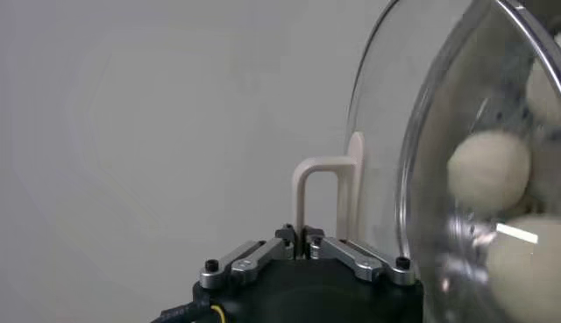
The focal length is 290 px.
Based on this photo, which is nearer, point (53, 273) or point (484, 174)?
point (484, 174)

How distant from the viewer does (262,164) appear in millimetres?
534

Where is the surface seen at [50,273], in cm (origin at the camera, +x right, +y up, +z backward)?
(-45.9, -21.4, -56.2)

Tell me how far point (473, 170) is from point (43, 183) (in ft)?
2.25

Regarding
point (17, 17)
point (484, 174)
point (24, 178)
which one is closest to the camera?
point (484, 174)

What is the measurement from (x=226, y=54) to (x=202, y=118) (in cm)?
11.9

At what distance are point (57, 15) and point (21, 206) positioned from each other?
35.9cm

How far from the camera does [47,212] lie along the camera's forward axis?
0.55 metres

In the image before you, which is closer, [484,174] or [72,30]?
[484,174]

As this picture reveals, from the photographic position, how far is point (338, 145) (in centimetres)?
53.0

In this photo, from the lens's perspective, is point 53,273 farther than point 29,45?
Yes

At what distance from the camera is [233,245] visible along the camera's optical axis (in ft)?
1.82

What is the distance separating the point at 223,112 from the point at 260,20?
17.2cm

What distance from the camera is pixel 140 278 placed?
0.56m

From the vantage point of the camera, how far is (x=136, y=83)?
51.4 cm

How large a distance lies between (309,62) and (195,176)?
29.3cm

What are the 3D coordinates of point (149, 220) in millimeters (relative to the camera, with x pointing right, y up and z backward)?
(-257, -108, -550)

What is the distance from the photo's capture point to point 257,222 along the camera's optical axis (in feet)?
1.80

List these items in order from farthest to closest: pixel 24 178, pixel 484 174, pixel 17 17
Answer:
pixel 24 178 > pixel 17 17 > pixel 484 174

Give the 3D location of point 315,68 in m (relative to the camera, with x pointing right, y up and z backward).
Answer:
(0.056, 0.169, -0.509)

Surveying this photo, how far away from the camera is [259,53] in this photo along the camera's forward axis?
1.658ft

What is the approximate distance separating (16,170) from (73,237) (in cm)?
16.1

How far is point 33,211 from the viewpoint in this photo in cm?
54.7
